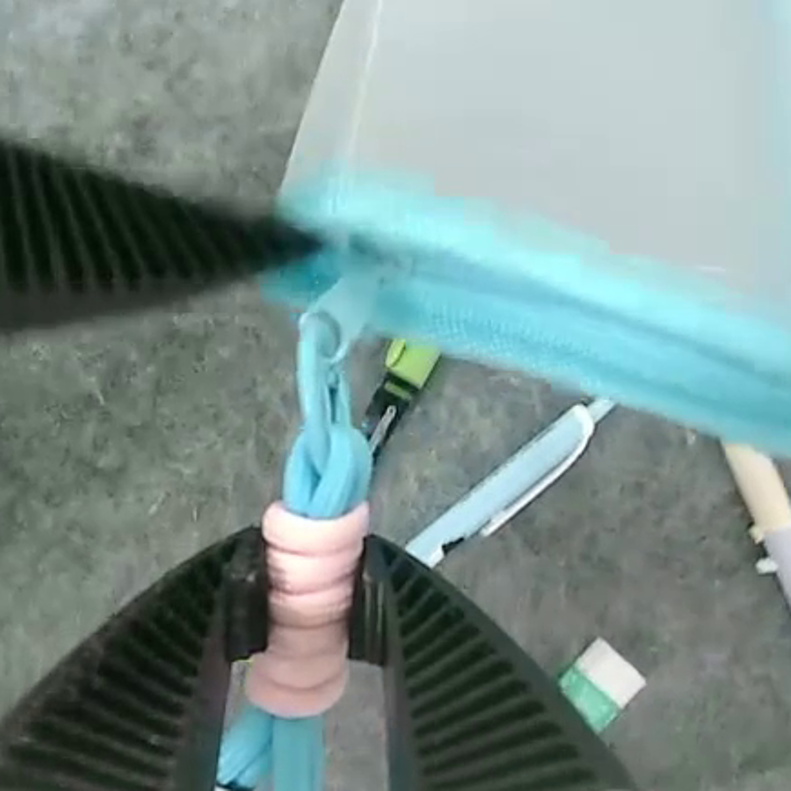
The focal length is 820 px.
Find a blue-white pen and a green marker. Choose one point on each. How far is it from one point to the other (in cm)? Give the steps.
Blue-white pen: pixel (515, 480), depth ≈ 25.8 cm
Green marker: pixel (400, 373), depth ≈ 24.9 cm
Difference across the image ≈ 4.9 cm
Depth difference = 25.8 - 24.9 = 0.9 cm
Straight-line distance = √(difference across the image² + depth difference²) = √(4.9² + 0.9²) = 5.0 cm
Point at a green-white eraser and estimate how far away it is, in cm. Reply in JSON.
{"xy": [600, 680], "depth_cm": 25.4}
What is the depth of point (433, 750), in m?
0.087
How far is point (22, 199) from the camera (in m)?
0.092
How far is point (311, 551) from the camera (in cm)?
12.0
